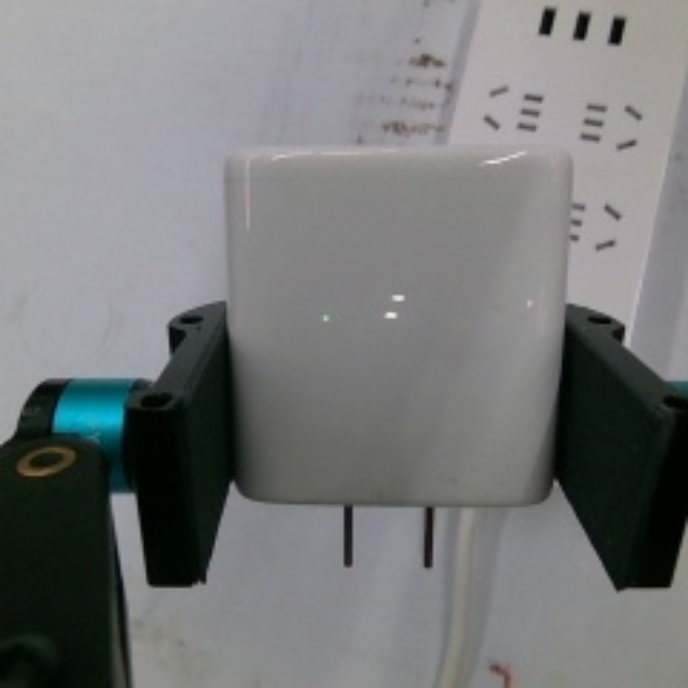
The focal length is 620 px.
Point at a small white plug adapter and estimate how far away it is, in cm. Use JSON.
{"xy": [397, 245], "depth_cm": 8.8}
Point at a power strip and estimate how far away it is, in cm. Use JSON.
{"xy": [574, 67], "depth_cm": 25.8}
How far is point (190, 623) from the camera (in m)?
0.275
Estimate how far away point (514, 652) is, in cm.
25.3
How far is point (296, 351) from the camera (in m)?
0.091
